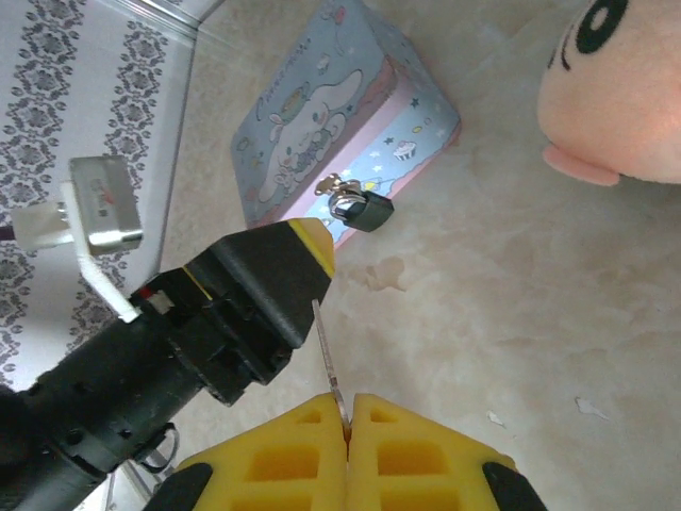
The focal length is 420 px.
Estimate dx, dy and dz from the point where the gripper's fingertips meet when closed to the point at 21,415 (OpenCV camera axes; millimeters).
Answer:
(-124, 25, 67)

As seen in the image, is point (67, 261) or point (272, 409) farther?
point (67, 261)

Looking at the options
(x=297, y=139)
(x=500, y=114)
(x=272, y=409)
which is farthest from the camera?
(x=272, y=409)

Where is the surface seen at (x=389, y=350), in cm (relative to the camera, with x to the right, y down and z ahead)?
(3.7, 6.8, 31.2)

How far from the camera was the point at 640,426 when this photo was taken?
194mm

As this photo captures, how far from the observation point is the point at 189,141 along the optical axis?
69.6cm

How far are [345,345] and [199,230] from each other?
1.163 feet

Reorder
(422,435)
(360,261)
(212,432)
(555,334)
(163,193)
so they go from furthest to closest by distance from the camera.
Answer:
(163,193)
(212,432)
(360,261)
(555,334)
(422,435)

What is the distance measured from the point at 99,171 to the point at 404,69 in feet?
0.608

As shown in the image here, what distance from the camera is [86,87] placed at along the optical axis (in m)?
0.687

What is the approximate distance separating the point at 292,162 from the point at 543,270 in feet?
0.615

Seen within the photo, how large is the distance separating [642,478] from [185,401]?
0.217 meters

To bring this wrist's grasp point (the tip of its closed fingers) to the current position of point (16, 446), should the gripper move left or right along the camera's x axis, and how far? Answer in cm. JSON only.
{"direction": "left", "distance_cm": 12.0}

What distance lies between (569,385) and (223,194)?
1.550 feet

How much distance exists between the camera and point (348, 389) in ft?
1.111

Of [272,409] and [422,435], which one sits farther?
[272,409]

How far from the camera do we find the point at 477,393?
25.7 cm

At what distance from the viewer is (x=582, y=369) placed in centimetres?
21.6

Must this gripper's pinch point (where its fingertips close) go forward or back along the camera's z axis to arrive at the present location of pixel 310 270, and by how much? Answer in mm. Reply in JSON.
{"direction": "forward", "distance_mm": 103}

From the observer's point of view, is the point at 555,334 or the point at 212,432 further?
the point at 212,432

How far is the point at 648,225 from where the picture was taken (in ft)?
0.667

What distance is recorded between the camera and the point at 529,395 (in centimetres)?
23.3

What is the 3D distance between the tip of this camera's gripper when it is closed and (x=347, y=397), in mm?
257

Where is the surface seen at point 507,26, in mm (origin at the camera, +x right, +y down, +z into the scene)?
(112, -157, 278)

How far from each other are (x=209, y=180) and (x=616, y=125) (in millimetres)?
549

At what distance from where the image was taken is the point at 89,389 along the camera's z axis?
17.9 centimetres

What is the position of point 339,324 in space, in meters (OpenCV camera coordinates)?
(-0.001, 0.055, 0.357)
